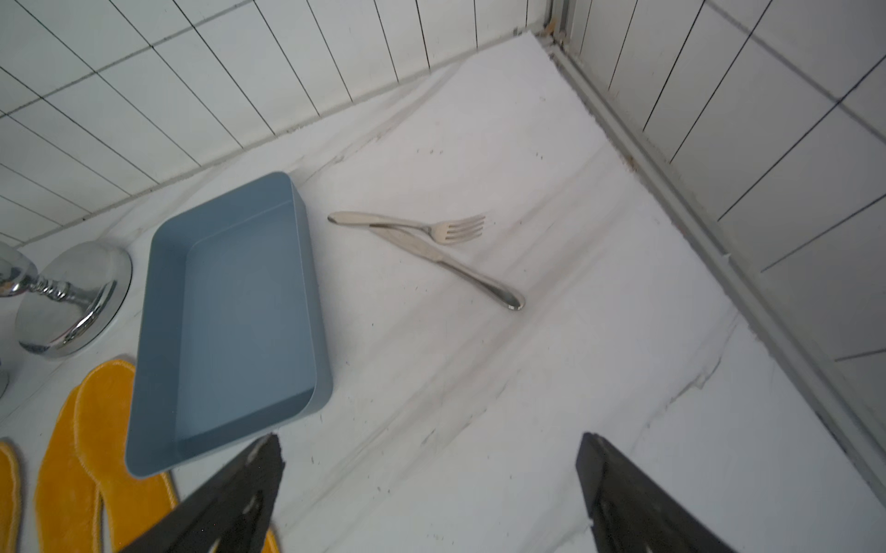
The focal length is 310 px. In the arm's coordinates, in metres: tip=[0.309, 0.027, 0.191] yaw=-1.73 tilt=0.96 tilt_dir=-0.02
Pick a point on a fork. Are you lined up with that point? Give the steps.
Fork: at (447, 233)
Spot straight below the gripper: (476, 451)
Offset right in the image: about -0.019 m
Offset up in the image: about 0.196 m
Image right, in the arm's axes = (cos(yaw), sin(yaw)) = (cos(-1.73), sin(-1.73)) = (-0.159, -0.987)
Image up, in the arm's axes = (-sin(yaw), cos(yaw)) = (0.987, -0.159)
Move = offset right * image right + offset up * image up = -0.019 * (-0.159, -0.987) + 0.196 * (0.987, -0.159) = (0.196, -0.012) m
New position = tip + move = (0.309, 0.027) + (0.196, -0.012) = (0.505, 0.015) m
Distance to move = sqrt(0.196^2 + (-0.012)^2) = 0.196 m
Lined up (within 0.02 m)? 0.196 >= 0.02, so no
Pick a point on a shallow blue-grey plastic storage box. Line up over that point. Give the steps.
Shallow blue-grey plastic storage box: at (232, 367)
Spot straight below the gripper: (476, 451)
Offset right in the image: about -0.251 m
Offset up in the image: about 0.071 m
Image right, in the arm's axes = (cos(yaw), sin(yaw)) = (cos(-1.73), sin(-1.73)) = (-0.159, -0.987)
Image up, in the arm's axes = (-sin(yaw), cos(yaw)) = (0.987, -0.159)
Move = offset right * image right + offset up * image up = -0.251 * (-0.159, -0.987) + 0.071 * (0.987, -0.159) = (0.110, 0.236) m
New position = tip + move = (0.309, 0.027) + (0.110, 0.236) = (0.419, 0.263) m
Distance to move = sqrt(0.110^2 + 0.236^2) = 0.260 m
Lined up before moving (within 0.02 m)? 0.260 >= 0.02, so no
